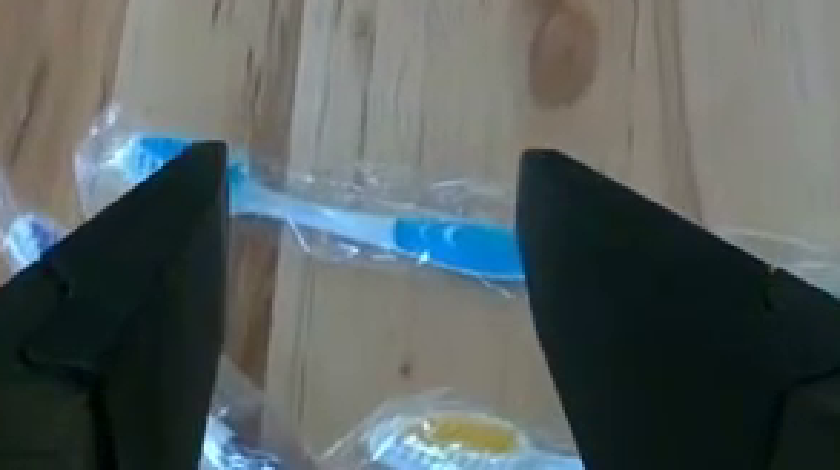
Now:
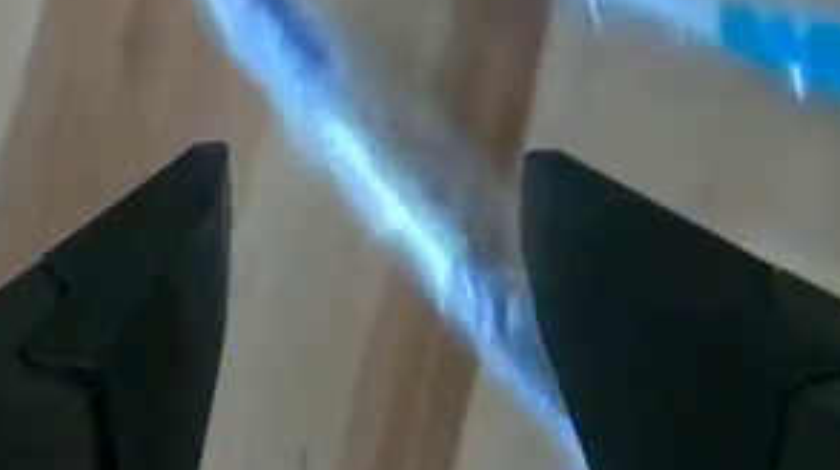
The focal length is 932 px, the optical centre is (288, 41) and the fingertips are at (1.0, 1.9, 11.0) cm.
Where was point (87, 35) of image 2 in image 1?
out of view
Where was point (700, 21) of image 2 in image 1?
[380, 237]
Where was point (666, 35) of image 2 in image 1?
[358, 251]
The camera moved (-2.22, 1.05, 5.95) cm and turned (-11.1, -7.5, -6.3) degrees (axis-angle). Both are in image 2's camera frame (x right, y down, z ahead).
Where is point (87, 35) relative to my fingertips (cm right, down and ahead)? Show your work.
In image 1: out of view, so can't triangulate
Depth ≈ 16.5 cm
Right of the camera = (x - centre x) · depth / focal length = (87 - 288) · 16.5 / 932 = -3.6 cm
Down from the camera = (y - centre y) · depth / focal length = (35 - 41) · 16.5 / 932 = -0.1 cm
From the fingertips = (right, down, depth) - fingertips = (-3.6, -0.1, 16.5) - (1.0, 1.9, 11.0) = (-4.6, -2.0, 5.5) cm
Between the fingers? no
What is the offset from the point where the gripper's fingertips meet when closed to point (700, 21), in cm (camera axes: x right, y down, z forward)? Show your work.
In image 1: (380, 237)
Lens distortion: small
Without the rotation = (380, 237) rotated by (11.1, 7.5, 6.3) degrees = (490, 71)
Parallax in x = 490 - 700 = -210 px
Pixels from centre = 490 - 288 = 202 px
Depth = (focal length · move right - pixels from centre · move ahead) / parallax = (932 · (-2.22) - 202 · 5.95) / (-210) = (-2069.04 - 1201.9) / (-210) = -3270.94 / (-210) = 15.6 cm
Right of the camera = (x - centre x) · depth / focal length = (700 - 288) · 15.6 / 932 = 6.9 cm
Down from the camera = (y - centre y) · depth / focal length = (21 - 41) · 15.6 / 932 = -0.3 cm
From the fingertips = (right, down, depth) - fingertips = (6.9, -0.3, 15.6) - (1.0, 1.9, 11.0) = (5.9, -2.2, 4.6) cm
Between the fingers? no
